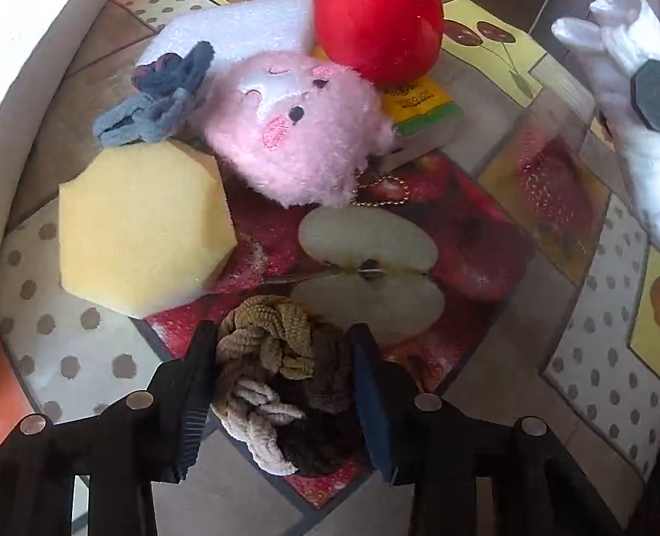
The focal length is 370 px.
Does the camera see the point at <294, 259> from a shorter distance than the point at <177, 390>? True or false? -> False
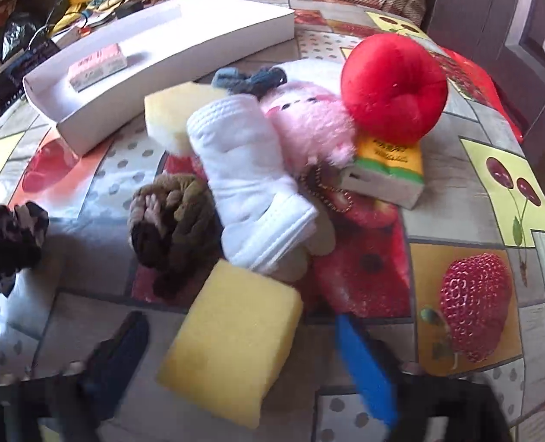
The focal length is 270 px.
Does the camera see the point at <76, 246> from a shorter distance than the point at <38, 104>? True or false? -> True
